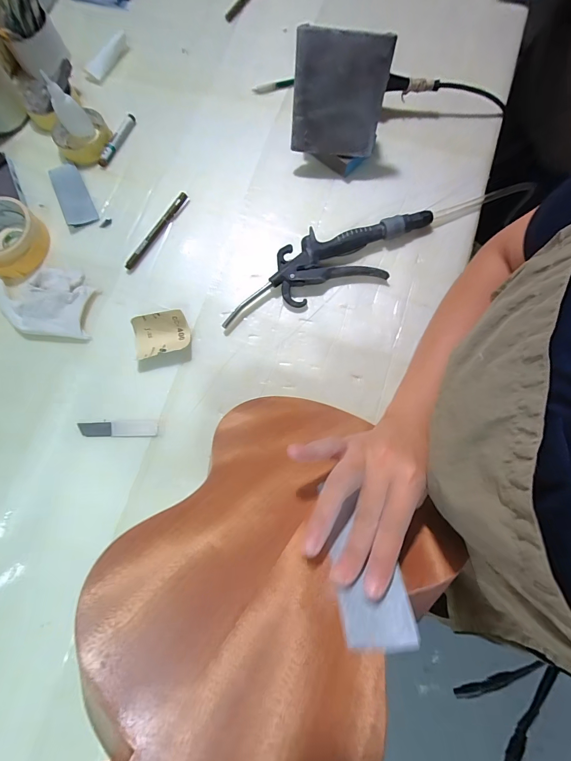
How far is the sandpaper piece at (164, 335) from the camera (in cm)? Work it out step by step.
Edges: (134, 339), (190, 329)
Real size across the view ≈ 7.4 cm
Apparent size = √((190 - 134)² + (339 - 329)²) = 57 px
Focal length ≈ 350 px
Distance from the camera = focal length · real size / apparent size = 350 · 7.4 / 57 = 45.4 cm
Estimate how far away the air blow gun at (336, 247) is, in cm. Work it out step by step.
Edges: (223, 328), (433, 214)
Real size across the view ≈ 32.2 cm
Apparent size = √((433 - 223)² + (328 - 214)²) = 239 px
Distance from the camera = focal length · real size / apparent size = 350 · 32.2 / 239 = 47.2 cm
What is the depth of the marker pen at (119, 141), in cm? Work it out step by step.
Edges: (134, 116), (100, 166)
Real size across the view ≈ 9.3 cm
Apparent size = √((134 - 100)² + (166 - 116)²) = 60 px
Distance from the camera = focal length · real size / apparent size = 350 · 9.3 / 60 = 54.3 cm
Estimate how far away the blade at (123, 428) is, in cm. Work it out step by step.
Edges: (78, 428), (159, 428)
Real size across the view ≈ 10.3 cm
Apparent size = 159 - 78 = 81 px
Distance from the camera = focal length · real size / apparent size = 350 · 10.3 / 81 = 44.5 cm
